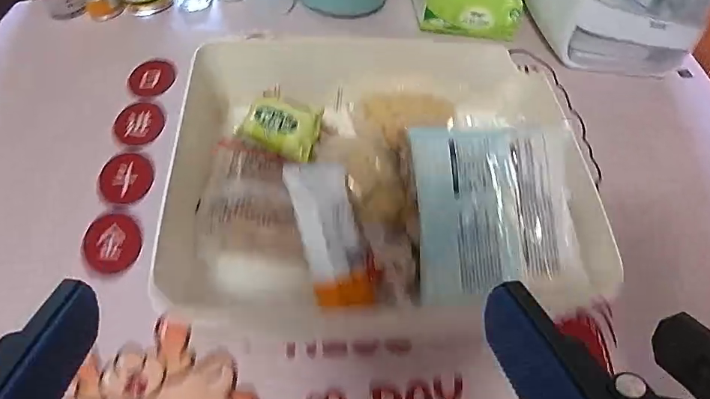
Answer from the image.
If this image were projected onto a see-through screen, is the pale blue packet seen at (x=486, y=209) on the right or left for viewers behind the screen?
Left
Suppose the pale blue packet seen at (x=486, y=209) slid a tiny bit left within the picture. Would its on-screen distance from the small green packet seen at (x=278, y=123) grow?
No
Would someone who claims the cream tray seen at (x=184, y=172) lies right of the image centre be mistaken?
Yes
